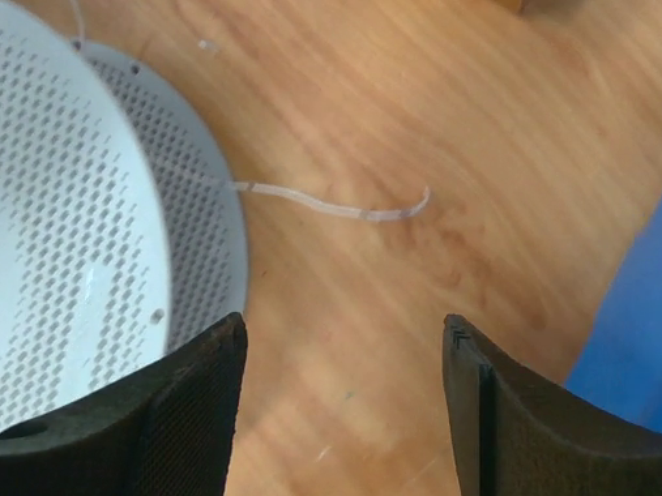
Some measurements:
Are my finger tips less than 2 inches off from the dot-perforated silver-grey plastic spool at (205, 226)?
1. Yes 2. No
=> 2
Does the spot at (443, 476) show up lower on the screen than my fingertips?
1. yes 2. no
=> 1
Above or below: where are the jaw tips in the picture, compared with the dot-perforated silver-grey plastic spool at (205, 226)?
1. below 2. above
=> 1
